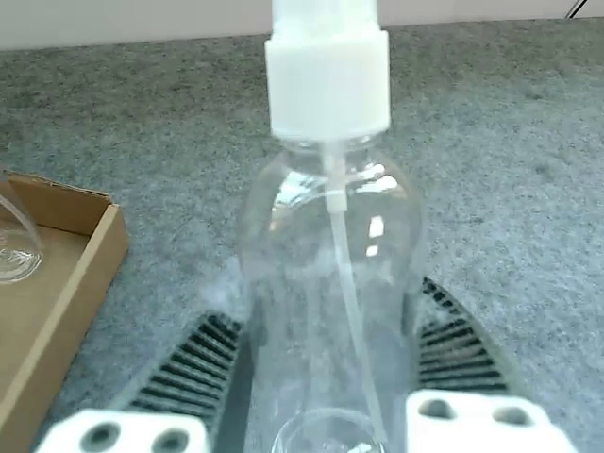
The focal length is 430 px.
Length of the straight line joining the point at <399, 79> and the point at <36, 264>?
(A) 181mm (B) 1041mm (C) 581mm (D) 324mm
(D)
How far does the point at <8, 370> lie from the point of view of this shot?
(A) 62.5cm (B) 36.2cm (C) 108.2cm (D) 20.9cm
(D)
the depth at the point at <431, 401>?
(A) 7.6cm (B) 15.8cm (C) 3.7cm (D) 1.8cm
(A)
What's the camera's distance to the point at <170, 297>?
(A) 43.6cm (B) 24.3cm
(B)
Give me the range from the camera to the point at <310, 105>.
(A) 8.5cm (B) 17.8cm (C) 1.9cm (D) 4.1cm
(A)
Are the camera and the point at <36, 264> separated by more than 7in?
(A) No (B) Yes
(B)
